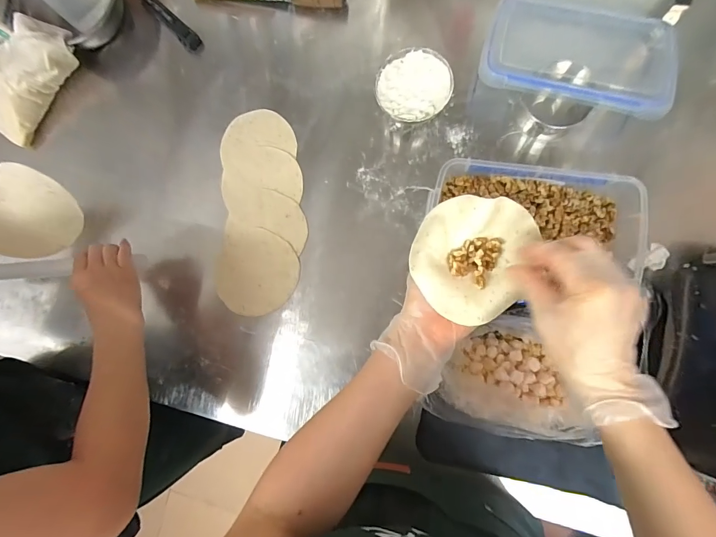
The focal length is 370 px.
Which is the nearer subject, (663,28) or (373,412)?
(373,412)

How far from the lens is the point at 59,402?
1.590ft

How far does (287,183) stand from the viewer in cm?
58.5

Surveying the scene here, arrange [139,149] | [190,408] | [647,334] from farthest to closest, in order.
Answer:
[139,149], [190,408], [647,334]

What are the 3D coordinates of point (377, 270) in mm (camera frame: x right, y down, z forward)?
(30, 2, 577)

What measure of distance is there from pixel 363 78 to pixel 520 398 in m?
0.535

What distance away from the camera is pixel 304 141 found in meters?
0.594

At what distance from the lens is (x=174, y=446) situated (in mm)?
600

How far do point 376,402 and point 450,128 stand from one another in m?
0.431

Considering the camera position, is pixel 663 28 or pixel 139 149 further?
pixel 139 149

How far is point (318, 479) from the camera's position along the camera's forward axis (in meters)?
0.321

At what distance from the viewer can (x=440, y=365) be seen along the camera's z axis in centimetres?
36.3

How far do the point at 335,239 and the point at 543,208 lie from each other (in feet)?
0.975

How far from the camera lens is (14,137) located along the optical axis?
2.050ft

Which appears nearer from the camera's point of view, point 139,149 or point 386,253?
point 386,253

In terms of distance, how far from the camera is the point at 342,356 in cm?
56.6

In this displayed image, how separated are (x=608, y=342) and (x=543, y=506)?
820 mm

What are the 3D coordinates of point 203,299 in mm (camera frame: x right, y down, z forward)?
(-293, 58, 688)

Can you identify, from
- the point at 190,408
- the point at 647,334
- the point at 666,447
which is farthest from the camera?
the point at 190,408

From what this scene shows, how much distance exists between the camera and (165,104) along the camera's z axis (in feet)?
2.442

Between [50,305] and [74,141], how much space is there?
30.5cm

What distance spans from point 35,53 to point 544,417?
0.945m

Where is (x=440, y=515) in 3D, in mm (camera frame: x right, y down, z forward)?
(84, 253, 386)
